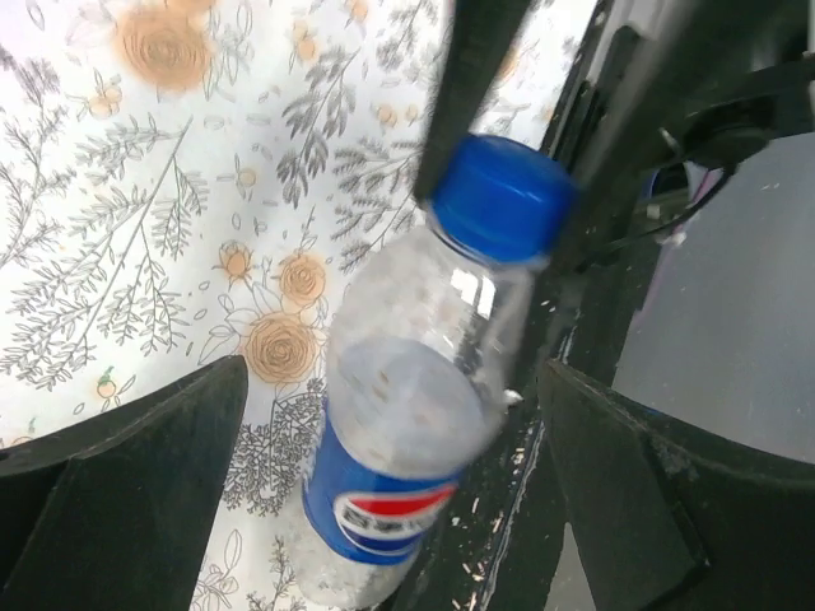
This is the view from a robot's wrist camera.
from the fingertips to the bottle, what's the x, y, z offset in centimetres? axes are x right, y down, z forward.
[0.9, -1.4, -1.9]
